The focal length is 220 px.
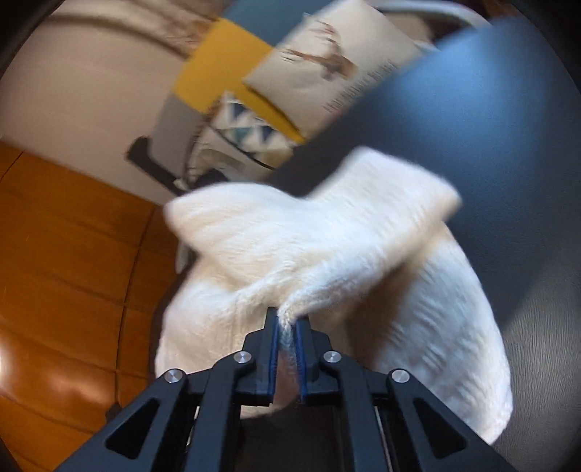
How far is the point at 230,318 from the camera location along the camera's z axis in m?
0.130

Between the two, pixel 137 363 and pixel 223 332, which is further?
pixel 137 363

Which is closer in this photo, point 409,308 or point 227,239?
point 409,308

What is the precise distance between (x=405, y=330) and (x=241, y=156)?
0.734 m

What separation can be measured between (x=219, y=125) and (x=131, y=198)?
107.3 cm

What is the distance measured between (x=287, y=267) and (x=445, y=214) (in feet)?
0.378

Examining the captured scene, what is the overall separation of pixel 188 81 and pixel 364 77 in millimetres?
630

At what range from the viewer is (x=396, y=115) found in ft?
0.589

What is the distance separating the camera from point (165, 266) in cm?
125.6

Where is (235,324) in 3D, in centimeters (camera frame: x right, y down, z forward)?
(-3.2, 4.3, 13.0)

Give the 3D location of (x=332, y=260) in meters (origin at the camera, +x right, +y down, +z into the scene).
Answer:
(0.026, 0.004, 0.129)

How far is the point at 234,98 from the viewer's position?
23.58 inches

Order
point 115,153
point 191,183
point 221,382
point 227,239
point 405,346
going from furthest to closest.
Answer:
point 115,153
point 191,183
point 227,239
point 405,346
point 221,382

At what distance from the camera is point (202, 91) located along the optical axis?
24.63 inches

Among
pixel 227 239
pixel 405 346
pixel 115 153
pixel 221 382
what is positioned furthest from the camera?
pixel 115 153

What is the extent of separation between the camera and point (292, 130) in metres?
0.702

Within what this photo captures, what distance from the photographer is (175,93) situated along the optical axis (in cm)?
63.9

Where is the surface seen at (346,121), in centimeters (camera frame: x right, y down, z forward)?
(7.7, -17.0, 24.2)

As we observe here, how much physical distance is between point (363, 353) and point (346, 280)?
0.065 meters

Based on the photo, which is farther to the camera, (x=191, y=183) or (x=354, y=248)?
(x=191, y=183)

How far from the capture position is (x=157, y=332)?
788mm

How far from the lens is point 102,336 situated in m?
0.781

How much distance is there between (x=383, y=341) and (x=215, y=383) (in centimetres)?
11.8
